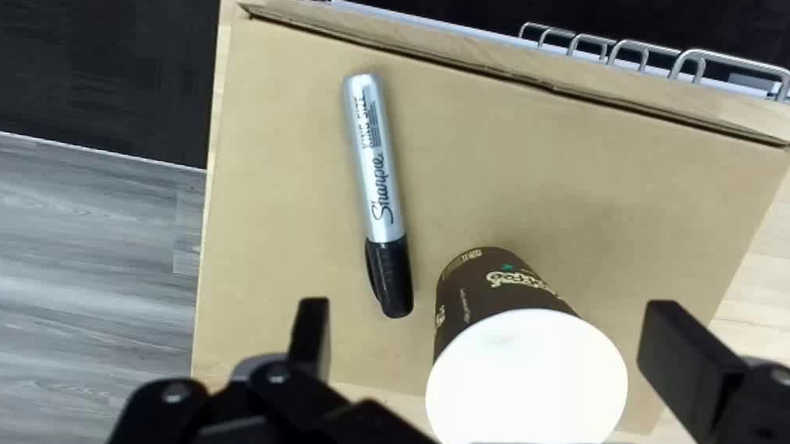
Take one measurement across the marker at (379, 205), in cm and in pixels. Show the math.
Actual size ≈ 13.7 cm
Edges: (362, 74), (394, 317)
Size in pixels = √((394 - 362)² + (317 - 74)²) = 245 px
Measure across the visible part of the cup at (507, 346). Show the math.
Actual size ≈ 7.5 cm
Edges: (434, 350), (611, 342)
Size in pixels = √((611 - 434)² + (350 - 342)²) = 177 px
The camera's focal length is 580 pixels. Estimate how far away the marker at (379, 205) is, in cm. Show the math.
Distance from the camera = focal length × actual size / size in pixels = 580 × 13.7 / 245 = 32.4 cm
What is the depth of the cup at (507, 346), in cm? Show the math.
Distance from the camera = focal length × actual size / size in pixels = 580 × 7.5 / 177 = 24.6 cm
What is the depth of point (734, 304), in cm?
42.1
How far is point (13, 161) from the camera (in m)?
1.246
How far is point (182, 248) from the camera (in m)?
1.339
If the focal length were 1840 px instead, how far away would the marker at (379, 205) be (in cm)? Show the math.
Distance from the camera = focal length × actual size / size in pixels = 1840 × 13.7 / 245 = 102.9 cm
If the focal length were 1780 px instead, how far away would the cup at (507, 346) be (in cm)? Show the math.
Distance from the camera = focal length × actual size / size in pixels = 1780 × 7.5 / 177 = 75.4 cm
